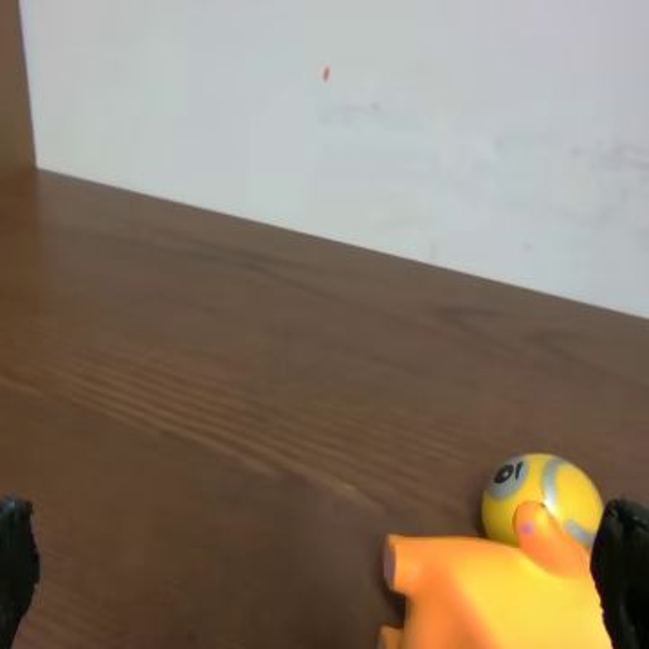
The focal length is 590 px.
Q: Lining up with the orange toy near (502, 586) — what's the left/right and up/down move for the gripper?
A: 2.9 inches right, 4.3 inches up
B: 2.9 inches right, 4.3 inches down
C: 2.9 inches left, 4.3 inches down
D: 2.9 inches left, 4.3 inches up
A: B
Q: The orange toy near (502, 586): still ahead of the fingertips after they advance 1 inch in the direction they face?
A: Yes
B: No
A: A
